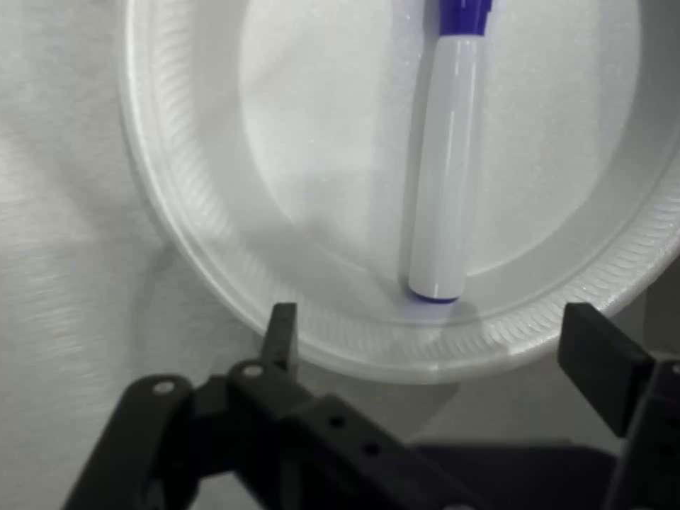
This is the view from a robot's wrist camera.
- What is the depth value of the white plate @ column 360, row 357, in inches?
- Roughly 8.4 in from the viewpoint.
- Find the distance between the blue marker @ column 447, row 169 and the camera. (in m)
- About 0.205 m.
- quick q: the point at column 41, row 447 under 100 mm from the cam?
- No
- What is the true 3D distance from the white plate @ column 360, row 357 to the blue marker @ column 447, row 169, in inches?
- 3.3 in
